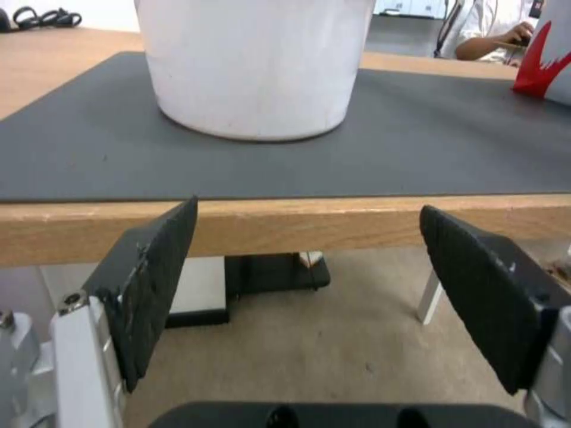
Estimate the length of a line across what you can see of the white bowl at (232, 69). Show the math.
Physical size ≈ 18.5 cm
Endpoints: (149, 69), (357, 69)
Apparent size = 357 − 149 = 208 px
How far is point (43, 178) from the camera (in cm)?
17.9
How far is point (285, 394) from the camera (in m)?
0.973
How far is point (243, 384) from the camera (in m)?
0.987
